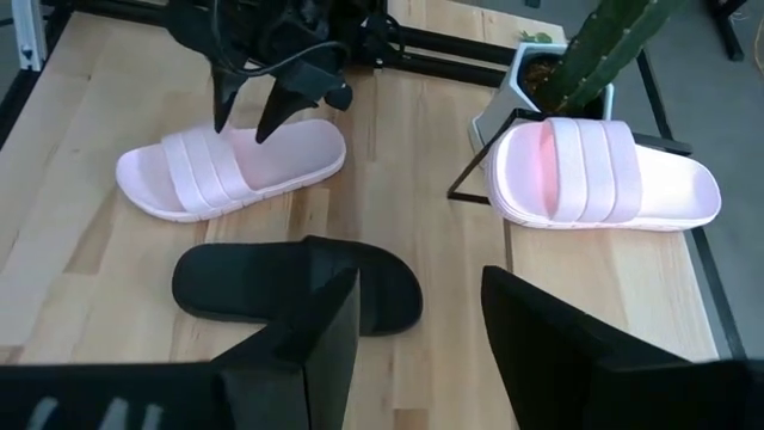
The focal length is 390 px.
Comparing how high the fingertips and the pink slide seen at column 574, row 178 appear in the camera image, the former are lower.
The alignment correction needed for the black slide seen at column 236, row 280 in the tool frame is 17 cm left and 14 cm down.
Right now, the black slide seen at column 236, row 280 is 33 cm from the gripper tips.
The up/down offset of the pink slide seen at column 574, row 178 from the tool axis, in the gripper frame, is 3 cm down.
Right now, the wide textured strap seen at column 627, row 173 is 29 cm from the gripper tips.
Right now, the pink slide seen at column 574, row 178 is 26 cm from the gripper tips.
